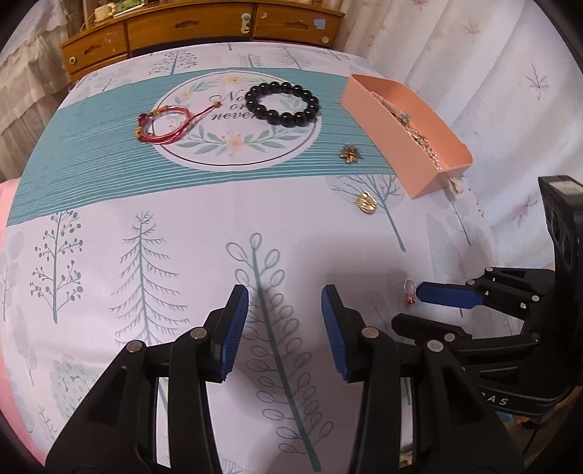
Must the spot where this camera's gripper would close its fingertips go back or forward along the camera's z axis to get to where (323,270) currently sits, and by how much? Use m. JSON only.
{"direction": "forward", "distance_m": 0.032}

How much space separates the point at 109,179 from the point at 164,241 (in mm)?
98

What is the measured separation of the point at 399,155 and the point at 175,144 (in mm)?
234

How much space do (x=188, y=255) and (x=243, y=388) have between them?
0.329 feet

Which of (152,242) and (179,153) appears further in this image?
(179,153)

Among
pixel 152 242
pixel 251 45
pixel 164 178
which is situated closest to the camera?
pixel 152 242

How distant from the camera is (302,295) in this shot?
152mm

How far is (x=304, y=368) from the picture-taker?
0.424ft

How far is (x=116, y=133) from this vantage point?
185mm

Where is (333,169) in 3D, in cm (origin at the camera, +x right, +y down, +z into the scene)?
(4.6, -5.8, 20.9)

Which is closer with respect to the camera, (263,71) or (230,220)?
(230,220)

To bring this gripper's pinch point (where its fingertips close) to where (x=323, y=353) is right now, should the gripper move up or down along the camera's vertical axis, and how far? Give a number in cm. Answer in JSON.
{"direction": "down", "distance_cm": 5.1}

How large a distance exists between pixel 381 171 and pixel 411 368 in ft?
0.68

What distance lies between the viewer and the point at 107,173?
0.538 feet

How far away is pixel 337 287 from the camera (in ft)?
0.52

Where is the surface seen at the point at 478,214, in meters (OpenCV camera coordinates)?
(0.282, -0.021, 0.237)

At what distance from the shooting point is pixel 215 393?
0.11m

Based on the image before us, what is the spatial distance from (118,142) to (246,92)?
16.8 centimetres

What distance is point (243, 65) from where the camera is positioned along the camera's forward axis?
0.28m

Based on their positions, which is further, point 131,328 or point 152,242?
point 152,242

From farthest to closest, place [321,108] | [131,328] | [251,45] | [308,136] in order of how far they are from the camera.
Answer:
[251,45] → [321,108] → [308,136] → [131,328]

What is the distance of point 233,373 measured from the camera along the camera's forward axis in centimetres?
12.0

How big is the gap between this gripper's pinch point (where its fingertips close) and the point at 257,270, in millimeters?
31

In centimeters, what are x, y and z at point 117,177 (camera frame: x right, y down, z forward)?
(-15.9, -4.9, 16.4)

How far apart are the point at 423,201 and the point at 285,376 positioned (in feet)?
0.73

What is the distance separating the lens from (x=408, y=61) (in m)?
0.44

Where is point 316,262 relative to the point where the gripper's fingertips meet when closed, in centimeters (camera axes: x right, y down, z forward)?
(2.3, -1.0, 3.4)
